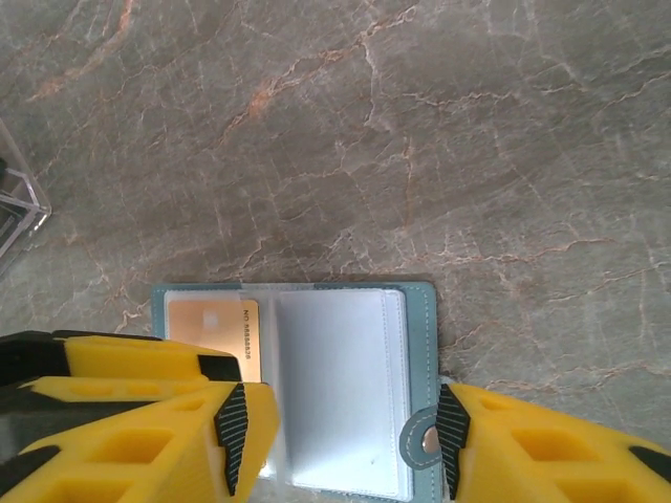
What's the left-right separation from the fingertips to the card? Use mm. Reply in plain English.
Centering the tool tip on the card calls for a sideways translation of 61 mm to the left.

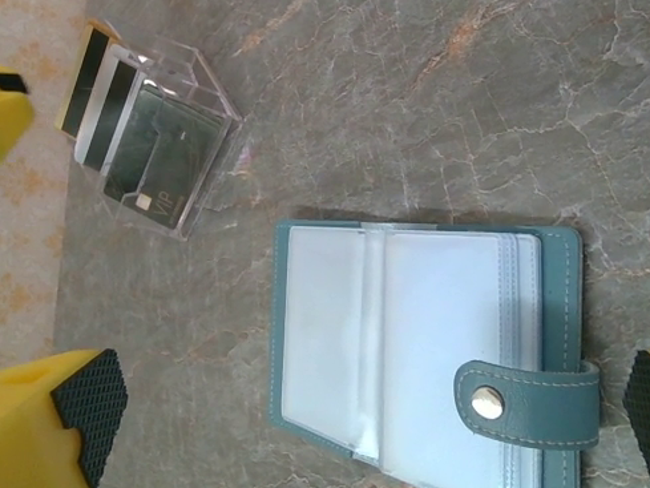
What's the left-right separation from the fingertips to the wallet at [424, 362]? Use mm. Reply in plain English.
Centering the tool tip on the wallet at [424, 362] calls for a sideways translation of 19 mm to the right.

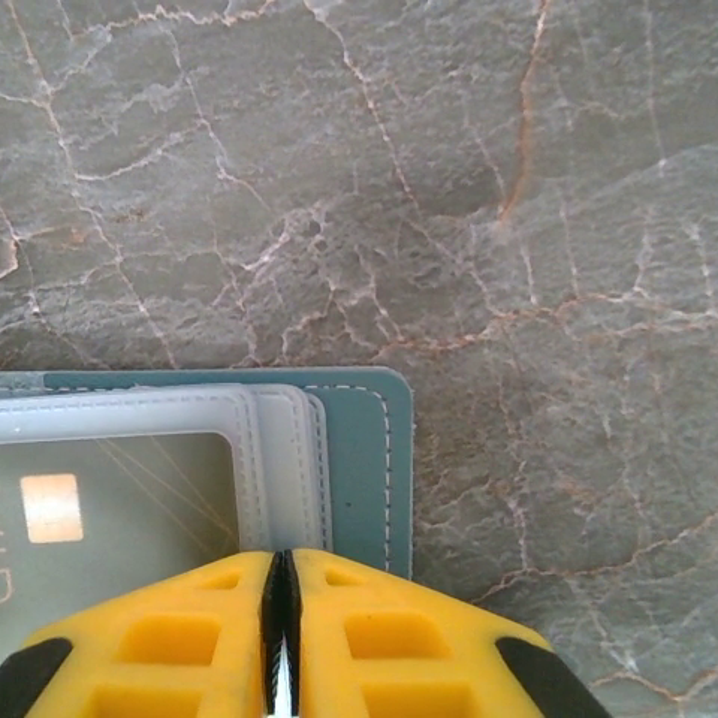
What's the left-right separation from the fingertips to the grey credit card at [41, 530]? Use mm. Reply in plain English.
Centering the tool tip on the grey credit card at [41, 530] calls for a sideways translation of 38 mm to the left.

